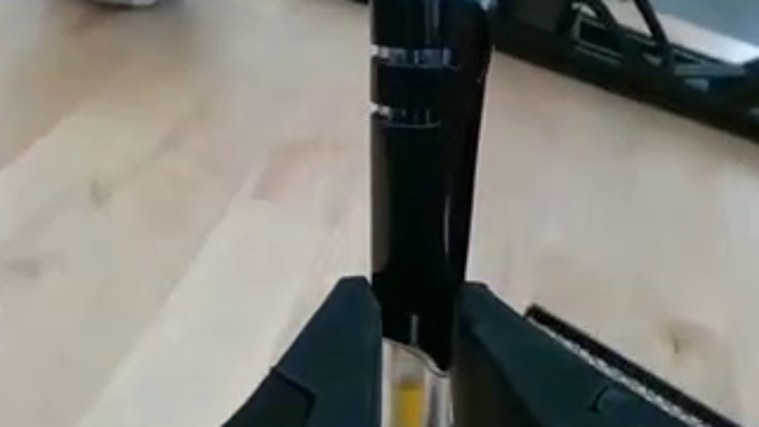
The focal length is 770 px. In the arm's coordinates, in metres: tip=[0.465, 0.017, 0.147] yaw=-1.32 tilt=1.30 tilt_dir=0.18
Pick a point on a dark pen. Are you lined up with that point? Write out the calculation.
Dark pen: pixel (420, 147)
Going straight down, the gripper lands at: (420, 309)
Gap right in the picture ~ -0.008 m
Gap up in the picture ~ -0.001 m
Picture right, in the arm's axes = (cos(yaw), sin(yaw)) = (cos(-1.32), sin(-1.32)) = (0.248, -0.969)
Picture up, in the arm's axes = (-sin(yaw), cos(yaw)) = (0.969, 0.248)
Move = gap right * picture right + gap up * picture up = -0.008 * (0.248, -0.969) + (-0.001) * (0.969, 0.248) = (-0.003, 0.008) m
Goal = tip + move = (0.465, 0.017) + (-0.003, 0.008) = (0.462, 0.025) m
Distance to move = sqrt((-0.003)**2 + 0.008**2) = 0.009 m
Lined up (within 0.02 m)? 0.009 < 0.02, so yes
